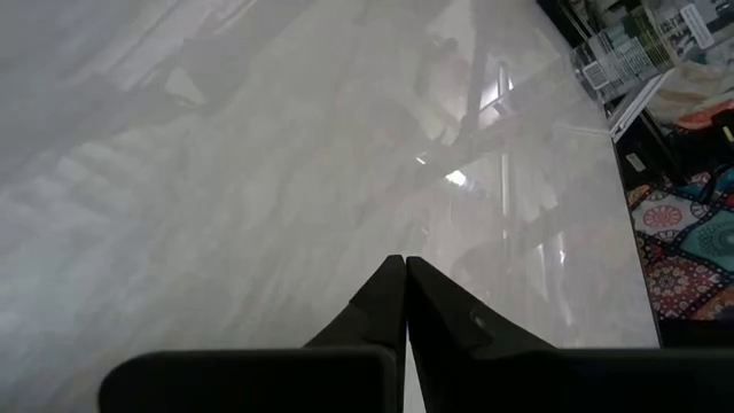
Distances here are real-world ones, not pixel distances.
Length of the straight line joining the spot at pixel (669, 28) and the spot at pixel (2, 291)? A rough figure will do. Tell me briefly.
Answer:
Close to 60 centimetres.
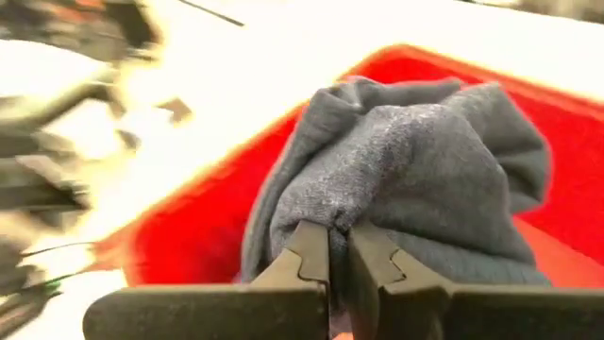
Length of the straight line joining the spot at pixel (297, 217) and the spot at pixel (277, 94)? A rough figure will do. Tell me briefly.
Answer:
Close to 67 centimetres.
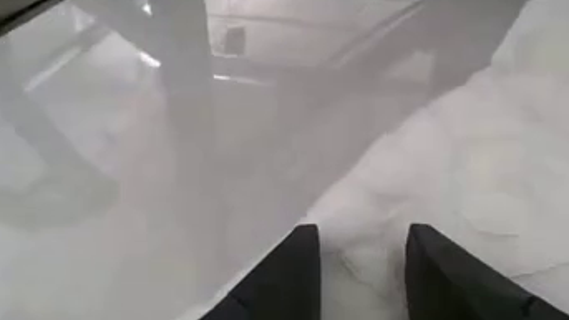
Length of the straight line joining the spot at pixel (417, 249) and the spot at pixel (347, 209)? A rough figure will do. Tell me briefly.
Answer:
Close to 5 centimetres.
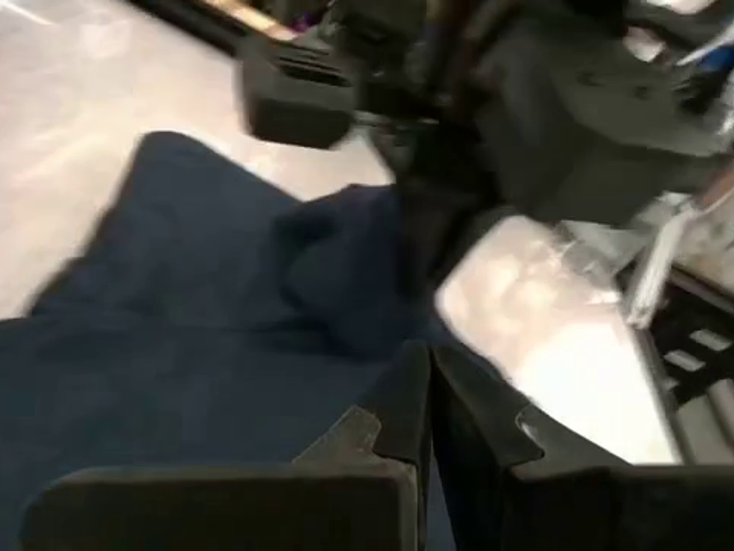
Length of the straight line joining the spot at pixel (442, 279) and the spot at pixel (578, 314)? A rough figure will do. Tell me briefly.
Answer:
Close to 28 centimetres.
